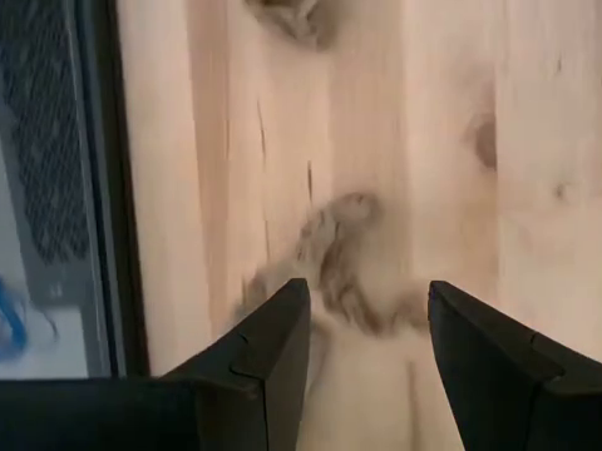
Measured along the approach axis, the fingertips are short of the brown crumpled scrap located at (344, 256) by five inches.
